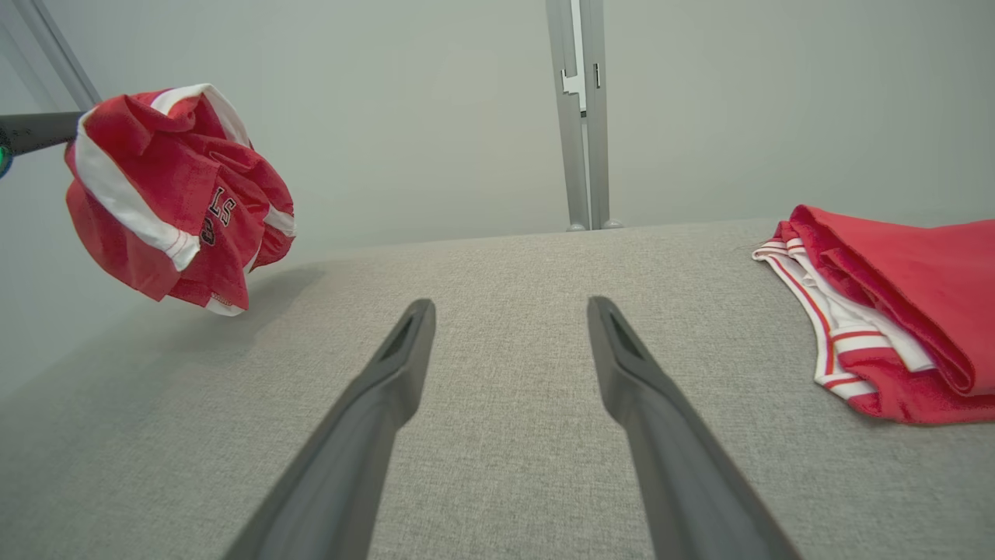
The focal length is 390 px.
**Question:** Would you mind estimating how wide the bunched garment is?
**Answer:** 14.5 centimeters

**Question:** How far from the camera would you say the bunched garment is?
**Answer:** 28.7 centimeters

